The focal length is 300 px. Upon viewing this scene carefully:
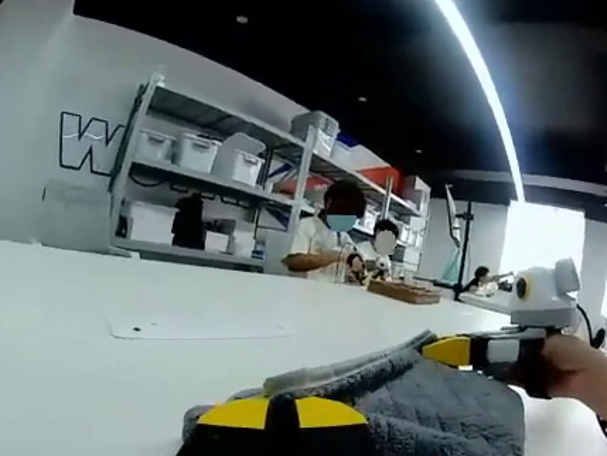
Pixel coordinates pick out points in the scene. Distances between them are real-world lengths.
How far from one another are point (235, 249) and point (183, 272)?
1.789m

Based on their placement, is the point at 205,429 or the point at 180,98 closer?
the point at 205,429

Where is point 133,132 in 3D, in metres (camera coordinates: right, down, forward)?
(-1.061, -0.644, 1.625)

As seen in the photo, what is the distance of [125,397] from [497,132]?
4413 millimetres

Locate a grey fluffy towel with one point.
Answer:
[443,422]

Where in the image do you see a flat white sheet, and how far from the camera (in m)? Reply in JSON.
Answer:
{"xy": [195, 329], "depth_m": 0.349}

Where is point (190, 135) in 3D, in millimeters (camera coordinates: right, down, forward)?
(-776, -669, 1928)

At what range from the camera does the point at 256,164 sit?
2332mm

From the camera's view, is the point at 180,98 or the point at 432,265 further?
the point at 432,265

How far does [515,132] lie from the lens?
10.251 ft

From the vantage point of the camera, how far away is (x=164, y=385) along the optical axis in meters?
0.194

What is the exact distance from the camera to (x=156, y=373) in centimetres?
21.1

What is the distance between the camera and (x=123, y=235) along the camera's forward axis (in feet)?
6.203

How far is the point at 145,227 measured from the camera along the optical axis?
1934 mm

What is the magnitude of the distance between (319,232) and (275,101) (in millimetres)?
2198

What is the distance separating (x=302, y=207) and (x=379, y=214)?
154.7cm

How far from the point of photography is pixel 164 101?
78.74 inches

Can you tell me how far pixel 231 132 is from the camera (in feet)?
8.655

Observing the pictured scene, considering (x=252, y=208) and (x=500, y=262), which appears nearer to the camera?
(x=252, y=208)
